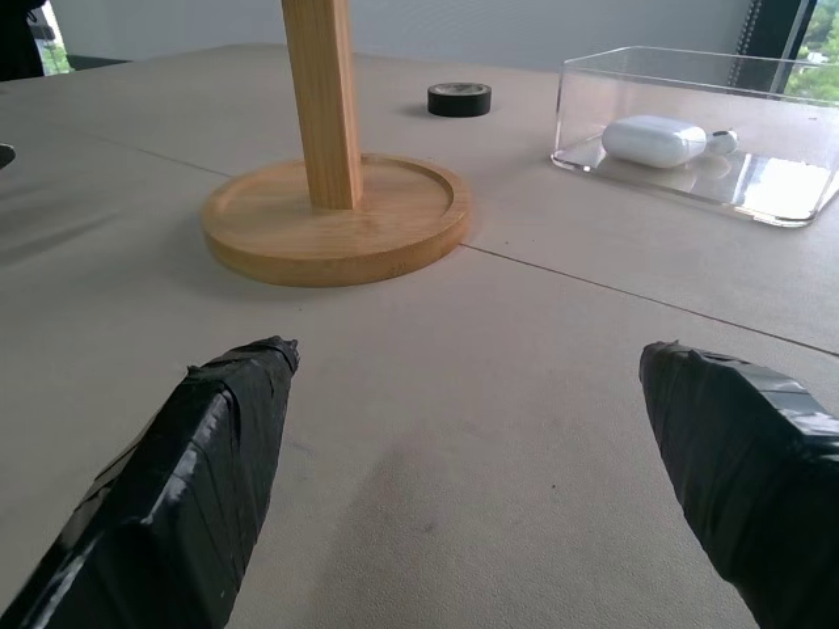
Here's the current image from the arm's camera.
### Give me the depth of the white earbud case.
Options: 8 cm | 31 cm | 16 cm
31 cm

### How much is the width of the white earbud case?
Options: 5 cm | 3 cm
3 cm

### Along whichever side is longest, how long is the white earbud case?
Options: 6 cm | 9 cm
6 cm

